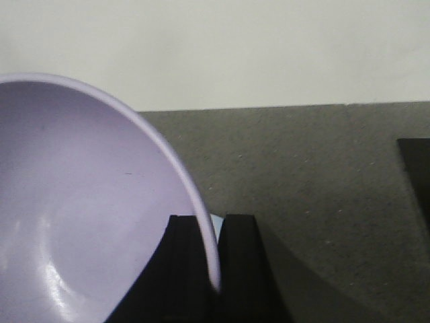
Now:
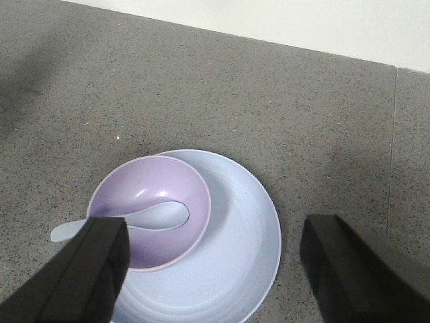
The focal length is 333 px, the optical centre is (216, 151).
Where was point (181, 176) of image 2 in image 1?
hidden
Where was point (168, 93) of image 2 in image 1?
hidden
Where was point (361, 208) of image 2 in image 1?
[348, 232]
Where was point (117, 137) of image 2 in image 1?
hidden
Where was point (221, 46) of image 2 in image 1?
[192, 116]
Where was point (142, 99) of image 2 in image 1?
hidden
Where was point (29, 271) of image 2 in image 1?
out of view
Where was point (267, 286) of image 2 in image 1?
out of view
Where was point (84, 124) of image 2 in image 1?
hidden
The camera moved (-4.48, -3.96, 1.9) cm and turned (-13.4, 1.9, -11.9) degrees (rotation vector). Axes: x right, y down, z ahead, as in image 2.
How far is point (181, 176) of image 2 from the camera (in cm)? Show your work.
Match in image 1: hidden, so can't triangulate
Estimated depth ≈ 39.7 cm
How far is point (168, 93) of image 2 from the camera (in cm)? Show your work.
Match in image 1: hidden, so can't triangulate
Estimated depth ≈ 53.1 cm
